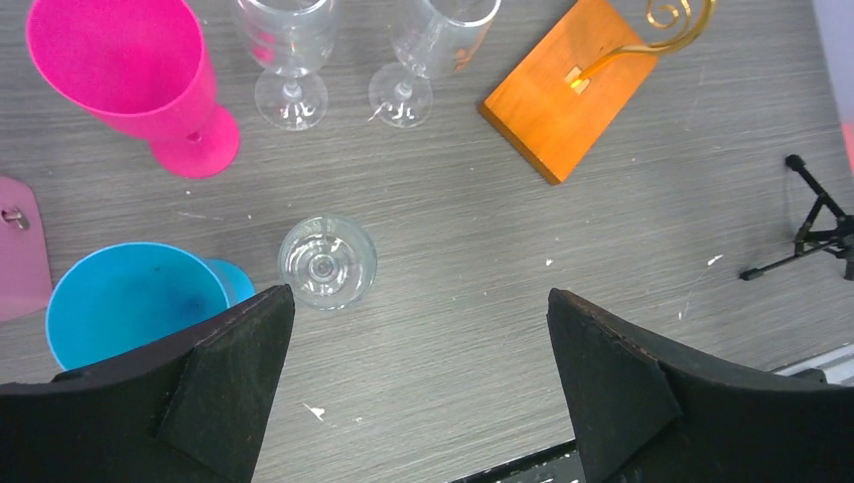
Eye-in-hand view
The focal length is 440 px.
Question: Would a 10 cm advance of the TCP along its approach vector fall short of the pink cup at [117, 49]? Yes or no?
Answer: Yes

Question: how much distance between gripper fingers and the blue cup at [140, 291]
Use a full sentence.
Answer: Measured at the fingertips, my distance to the blue cup at [140, 291] is 22.3 cm.

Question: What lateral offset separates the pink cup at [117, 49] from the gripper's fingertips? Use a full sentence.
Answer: The left/right displacement of the pink cup at [117, 49] relative to the tool tip is 19.6 cm to the left.

